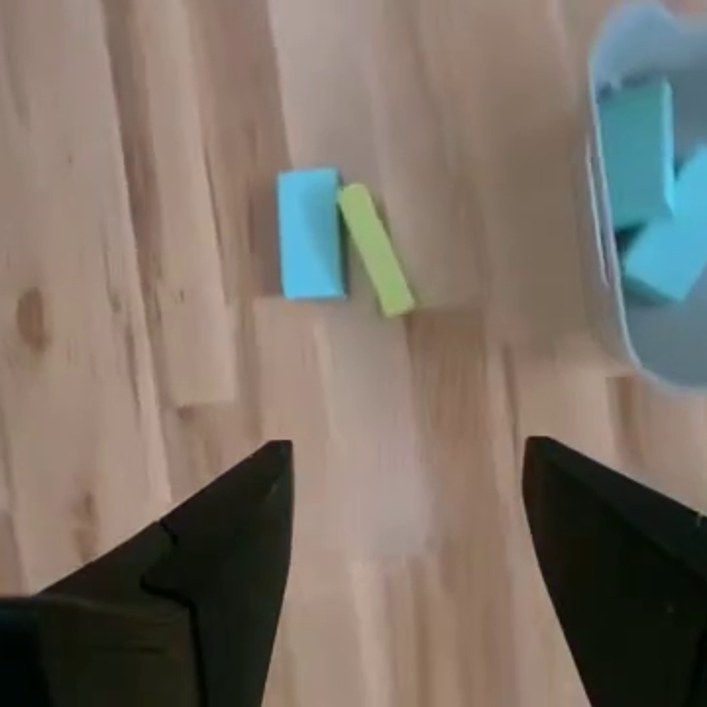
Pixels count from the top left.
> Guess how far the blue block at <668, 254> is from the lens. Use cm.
26.2 cm.
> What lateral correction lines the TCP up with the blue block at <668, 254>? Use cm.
Right 11.9 cm.
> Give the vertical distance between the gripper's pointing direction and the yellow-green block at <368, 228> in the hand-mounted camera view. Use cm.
Up 0.8 cm.
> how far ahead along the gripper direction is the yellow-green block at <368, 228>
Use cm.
19.5 cm.
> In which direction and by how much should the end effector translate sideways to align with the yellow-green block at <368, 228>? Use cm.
Left 0.5 cm.
